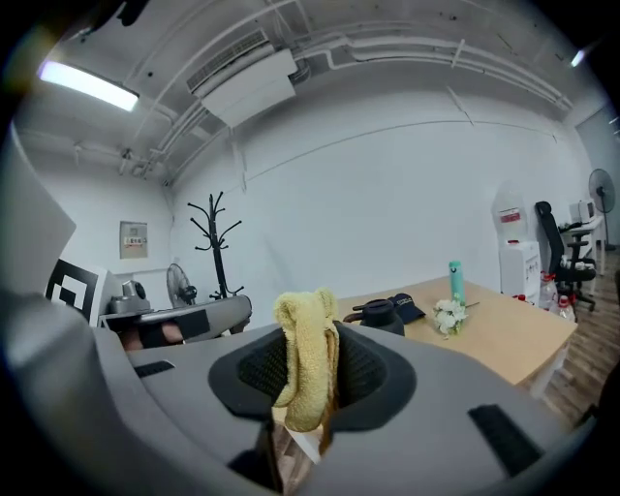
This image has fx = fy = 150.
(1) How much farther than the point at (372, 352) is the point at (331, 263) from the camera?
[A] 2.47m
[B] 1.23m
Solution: [B]
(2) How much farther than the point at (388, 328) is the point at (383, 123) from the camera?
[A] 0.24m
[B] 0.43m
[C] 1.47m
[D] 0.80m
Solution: [D]
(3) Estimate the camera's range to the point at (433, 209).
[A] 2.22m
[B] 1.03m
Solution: [B]
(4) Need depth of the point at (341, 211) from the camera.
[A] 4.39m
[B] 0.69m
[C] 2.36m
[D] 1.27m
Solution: [D]
